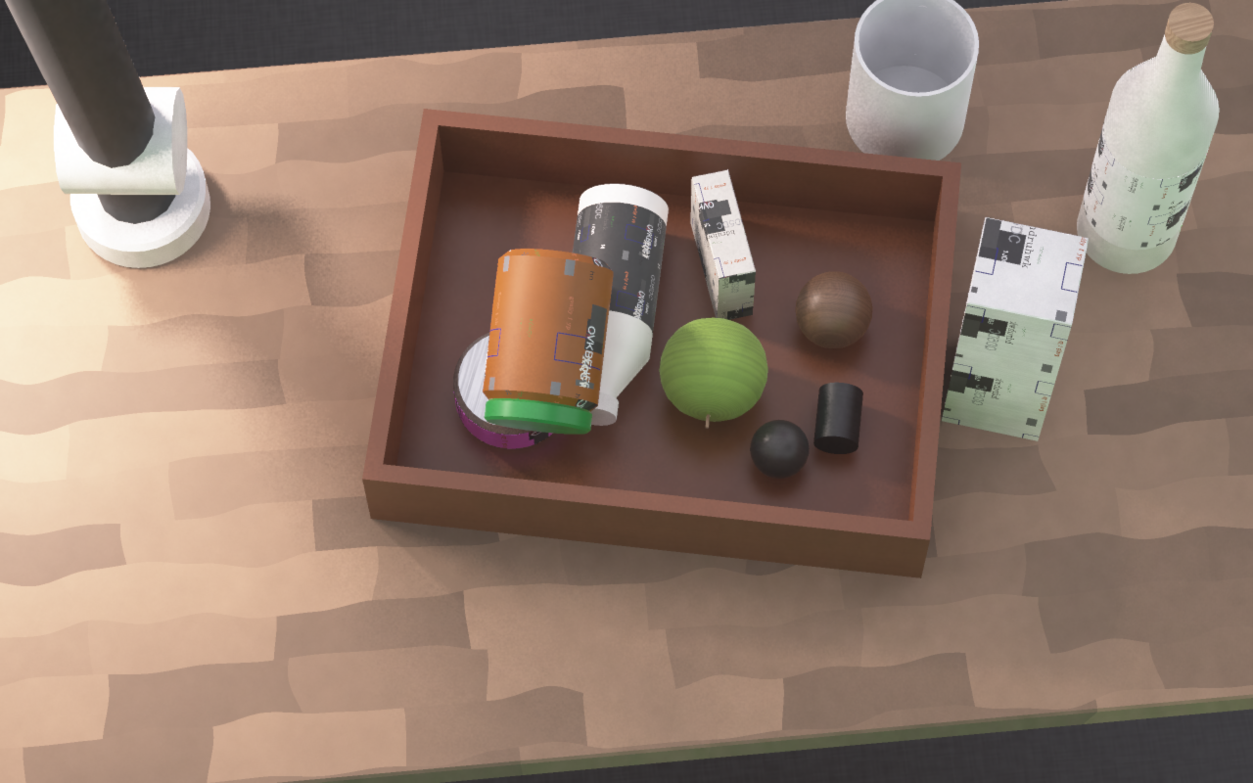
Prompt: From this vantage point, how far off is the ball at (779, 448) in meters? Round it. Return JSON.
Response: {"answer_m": 2.2}

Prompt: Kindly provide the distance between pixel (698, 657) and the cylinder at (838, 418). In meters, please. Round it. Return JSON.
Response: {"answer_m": 0.2}

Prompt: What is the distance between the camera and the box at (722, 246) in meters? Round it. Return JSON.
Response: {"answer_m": 2.3}

